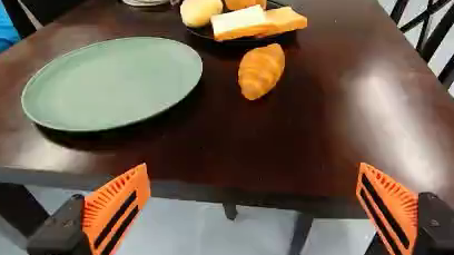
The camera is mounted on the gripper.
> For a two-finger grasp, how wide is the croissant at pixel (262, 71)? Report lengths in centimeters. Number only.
7.9
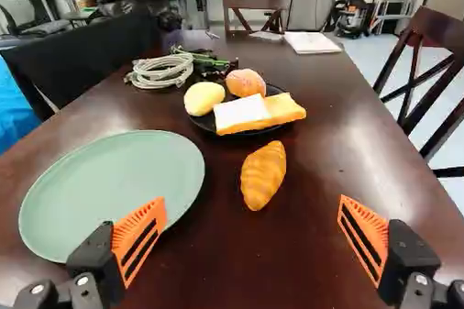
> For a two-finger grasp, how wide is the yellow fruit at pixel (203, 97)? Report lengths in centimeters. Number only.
6.7
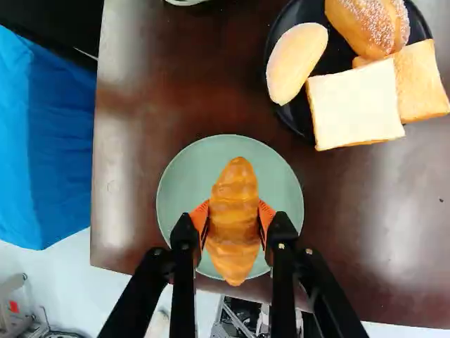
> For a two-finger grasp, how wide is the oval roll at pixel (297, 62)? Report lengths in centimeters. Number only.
6.0
